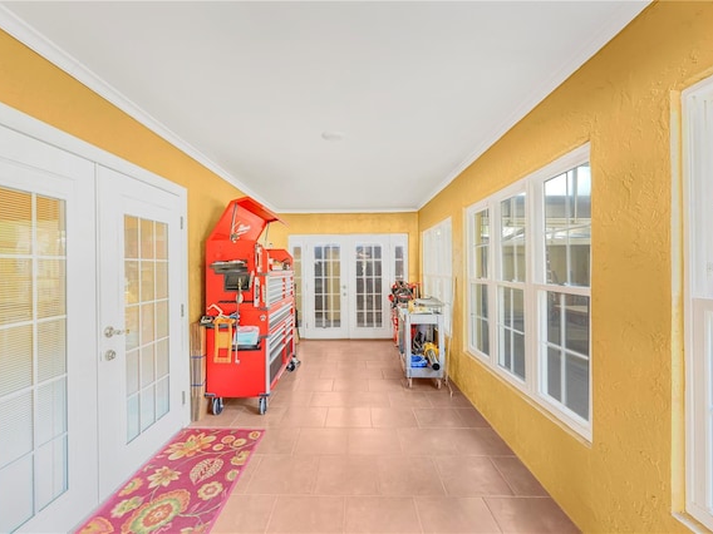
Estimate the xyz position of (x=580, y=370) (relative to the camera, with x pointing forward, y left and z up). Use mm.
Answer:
(4186, -3072, -1424)

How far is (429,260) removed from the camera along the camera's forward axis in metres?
5.24

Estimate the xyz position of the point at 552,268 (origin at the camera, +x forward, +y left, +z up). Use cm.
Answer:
(210, -135, -1)

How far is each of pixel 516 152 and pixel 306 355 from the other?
4053 millimetres

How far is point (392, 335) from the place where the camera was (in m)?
5.97

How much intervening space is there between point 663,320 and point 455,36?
1.53m

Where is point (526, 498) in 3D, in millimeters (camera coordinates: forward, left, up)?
(1860, -1040, -1420)

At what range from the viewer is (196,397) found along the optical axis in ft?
9.10

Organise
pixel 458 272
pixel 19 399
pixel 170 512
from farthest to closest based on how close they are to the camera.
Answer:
pixel 458 272
pixel 170 512
pixel 19 399

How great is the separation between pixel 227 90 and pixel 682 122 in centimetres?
223

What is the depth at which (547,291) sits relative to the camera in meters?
2.01

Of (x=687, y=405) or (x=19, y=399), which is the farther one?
(x=19, y=399)

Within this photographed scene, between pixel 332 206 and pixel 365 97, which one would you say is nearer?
pixel 365 97

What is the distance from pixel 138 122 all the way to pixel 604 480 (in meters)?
3.51

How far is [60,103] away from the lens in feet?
5.14

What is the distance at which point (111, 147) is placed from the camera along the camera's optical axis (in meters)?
1.88

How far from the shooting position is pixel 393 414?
290 centimetres

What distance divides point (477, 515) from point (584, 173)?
6.87 ft

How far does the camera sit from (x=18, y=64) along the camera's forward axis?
4.49 ft

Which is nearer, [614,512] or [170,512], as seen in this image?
[614,512]

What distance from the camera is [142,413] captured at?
2170 millimetres

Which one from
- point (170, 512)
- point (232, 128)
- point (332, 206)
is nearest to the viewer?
point (170, 512)

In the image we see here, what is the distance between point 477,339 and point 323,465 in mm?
1999
